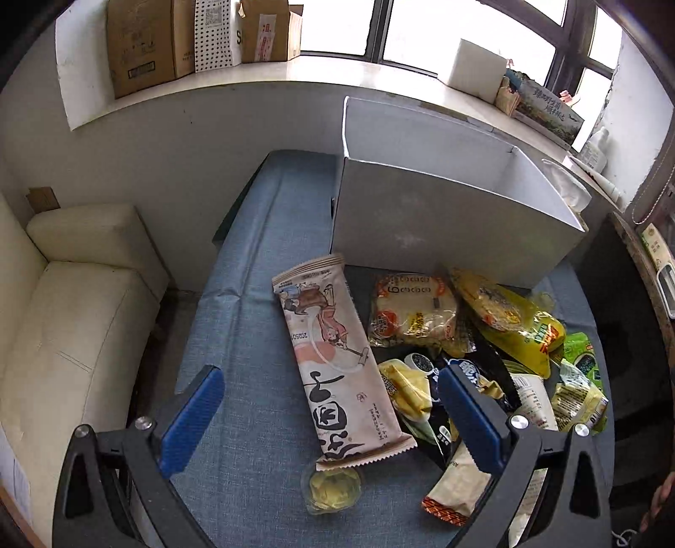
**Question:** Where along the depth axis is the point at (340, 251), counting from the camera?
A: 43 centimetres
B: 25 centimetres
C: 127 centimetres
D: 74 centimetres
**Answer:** B: 25 centimetres

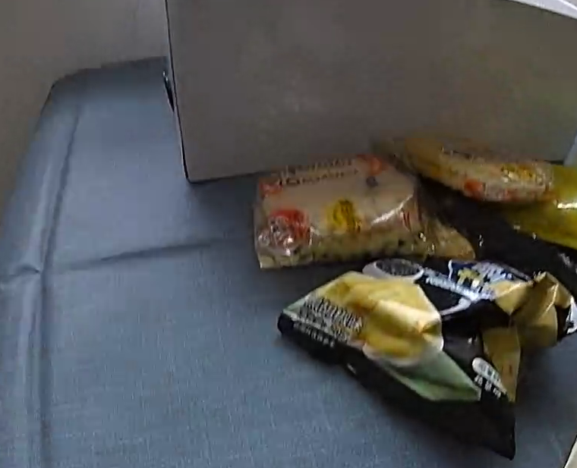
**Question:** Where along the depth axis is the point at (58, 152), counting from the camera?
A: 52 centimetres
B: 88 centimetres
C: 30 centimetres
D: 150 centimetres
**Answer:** C: 30 centimetres

